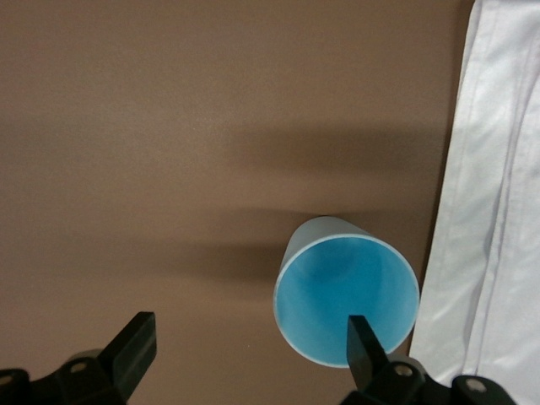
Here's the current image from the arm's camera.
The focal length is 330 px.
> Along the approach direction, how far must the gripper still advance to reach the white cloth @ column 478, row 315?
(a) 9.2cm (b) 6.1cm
a
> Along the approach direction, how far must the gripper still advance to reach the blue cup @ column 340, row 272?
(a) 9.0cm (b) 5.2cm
a
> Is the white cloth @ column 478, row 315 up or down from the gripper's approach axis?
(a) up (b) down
b
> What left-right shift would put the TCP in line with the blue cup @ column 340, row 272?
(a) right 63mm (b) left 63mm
a
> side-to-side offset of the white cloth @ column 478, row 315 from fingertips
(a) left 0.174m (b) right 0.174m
b
